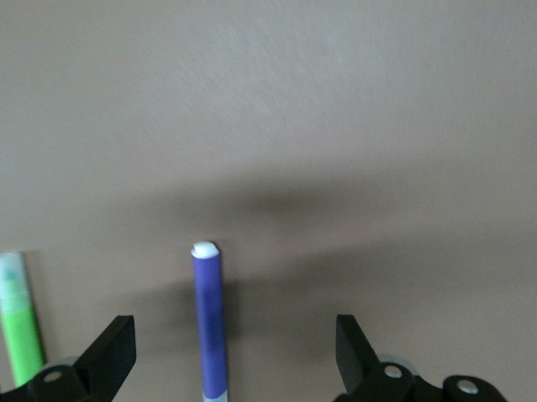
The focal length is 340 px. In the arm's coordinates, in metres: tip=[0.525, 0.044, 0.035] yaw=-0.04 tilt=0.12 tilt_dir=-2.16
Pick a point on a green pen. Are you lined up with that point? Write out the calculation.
Green pen: pixel (18, 322)
Where the gripper would land: (244, 284)
Gap right in the image ≈ -0.140 m
Gap up in the image ≈ -0.023 m
Image right, in the arm's axes = (cos(yaw), sin(yaw)) = (cos(-0.04), sin(-0.04)) = (0.999, -0.040)
Image up, in the arm's axes = (-sin(yaw), cos(yaw)) = (0.040, 0.999)
Move = gap right * image right + gap up * image up = -0.140 * (0.999, -0.040) + (-0.023) * (0.040, 0.999) = (-0.141, -0.017) m
New position = tip + move = (0.525, 0.044) + (-0.141, -0.017) = (0.384, 0.027) m
Length of the move = sqrt((-0.141)^2 + (-0.017)^2) = 0.142 m
Lined up (within 0.02 m)? 0.142 >= 0.02, so no
